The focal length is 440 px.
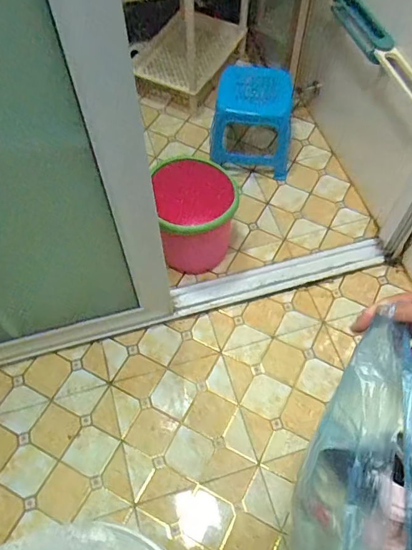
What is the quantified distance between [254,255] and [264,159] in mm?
388

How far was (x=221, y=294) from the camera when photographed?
1302mm

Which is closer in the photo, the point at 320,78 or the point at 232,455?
the point at 232,455

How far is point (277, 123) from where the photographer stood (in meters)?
1.42

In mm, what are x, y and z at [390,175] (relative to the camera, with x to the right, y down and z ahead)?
(750, -400, 1806)

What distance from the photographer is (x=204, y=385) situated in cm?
115.4

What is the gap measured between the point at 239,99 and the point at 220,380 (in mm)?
839

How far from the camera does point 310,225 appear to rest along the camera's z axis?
1.42 metres

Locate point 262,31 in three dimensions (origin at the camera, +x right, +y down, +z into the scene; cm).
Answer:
(26.5, -111.9, 211.4)

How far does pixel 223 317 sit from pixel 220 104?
65.0 cm

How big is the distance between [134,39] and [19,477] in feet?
5.61

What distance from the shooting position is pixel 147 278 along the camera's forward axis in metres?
1.07

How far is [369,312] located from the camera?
461 millimetres

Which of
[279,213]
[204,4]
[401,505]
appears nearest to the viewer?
[401,505]

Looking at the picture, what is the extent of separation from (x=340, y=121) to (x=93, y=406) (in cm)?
135.9

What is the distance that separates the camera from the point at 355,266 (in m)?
1.34

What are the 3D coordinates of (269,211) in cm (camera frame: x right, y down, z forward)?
(21.3, -21.0, 149.0)

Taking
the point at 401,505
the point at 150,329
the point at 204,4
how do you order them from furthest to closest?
the point at 204,4 > the point at 150,329 > the point at 401,505

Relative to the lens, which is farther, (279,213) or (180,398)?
(279,213)

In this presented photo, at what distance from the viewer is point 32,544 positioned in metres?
0.59

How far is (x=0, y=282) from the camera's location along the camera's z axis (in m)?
1.01

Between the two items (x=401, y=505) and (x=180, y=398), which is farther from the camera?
(x=180, y=398)

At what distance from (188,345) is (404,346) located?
0.80 m
